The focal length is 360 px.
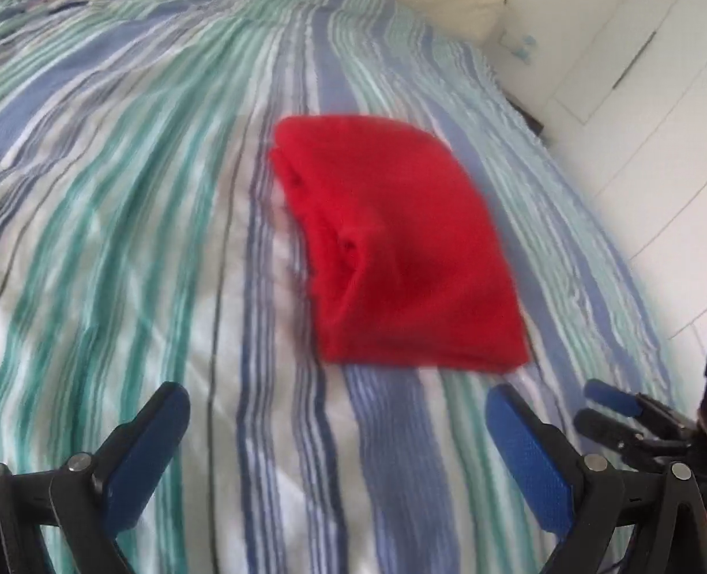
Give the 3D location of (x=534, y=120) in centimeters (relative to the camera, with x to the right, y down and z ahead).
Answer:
(89.9, -81.5, 144.5)

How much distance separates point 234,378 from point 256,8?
841mm

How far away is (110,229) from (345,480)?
0.17 metres

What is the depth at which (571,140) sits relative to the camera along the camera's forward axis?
4.910 feet

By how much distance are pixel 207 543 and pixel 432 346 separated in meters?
0.16

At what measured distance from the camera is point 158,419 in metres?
0.08

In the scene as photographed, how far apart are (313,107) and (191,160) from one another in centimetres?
17.9

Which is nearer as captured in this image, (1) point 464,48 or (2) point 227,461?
(2) point 227,461

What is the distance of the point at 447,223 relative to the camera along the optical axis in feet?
0.85

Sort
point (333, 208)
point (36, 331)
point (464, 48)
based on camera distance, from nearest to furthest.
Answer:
point (36, 331), point (333, 208), point (464, 48)

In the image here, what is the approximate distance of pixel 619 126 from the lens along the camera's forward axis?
1.21 m

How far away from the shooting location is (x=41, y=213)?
0.14 meters

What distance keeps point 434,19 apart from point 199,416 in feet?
5.52

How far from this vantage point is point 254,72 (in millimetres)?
346

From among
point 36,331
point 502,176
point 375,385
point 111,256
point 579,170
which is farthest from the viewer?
point 579,170

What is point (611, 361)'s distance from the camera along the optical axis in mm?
346

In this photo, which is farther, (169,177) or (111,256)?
(169,177)

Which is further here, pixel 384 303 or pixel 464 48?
pixel 464 48

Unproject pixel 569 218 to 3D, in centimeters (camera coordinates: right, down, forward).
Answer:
(38.9, -12.1, 54.5)

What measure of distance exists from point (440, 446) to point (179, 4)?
0.76 metres

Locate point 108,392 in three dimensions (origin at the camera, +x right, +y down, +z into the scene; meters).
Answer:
(-0.098, 0.043, 0.114)

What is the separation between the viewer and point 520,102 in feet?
5.24

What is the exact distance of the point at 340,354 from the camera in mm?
181
